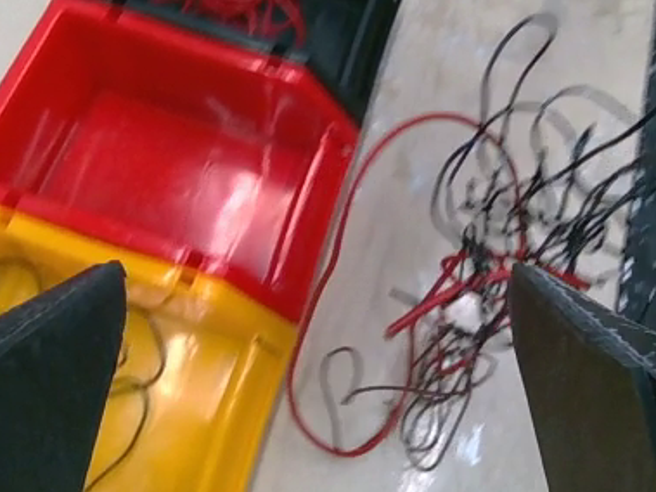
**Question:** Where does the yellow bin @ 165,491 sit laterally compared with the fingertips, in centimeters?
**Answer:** Left: 8.6 centimeters.

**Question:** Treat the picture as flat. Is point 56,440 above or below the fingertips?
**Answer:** Below.

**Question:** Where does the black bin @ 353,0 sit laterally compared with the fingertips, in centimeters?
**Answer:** Right: 1.2 centimeters.

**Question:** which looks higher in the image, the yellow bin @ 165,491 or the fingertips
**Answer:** The fingertips.

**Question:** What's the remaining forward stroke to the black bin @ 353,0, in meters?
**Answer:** 0.322 meters.

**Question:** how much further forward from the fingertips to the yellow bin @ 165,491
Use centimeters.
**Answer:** 2.5 centimeters.

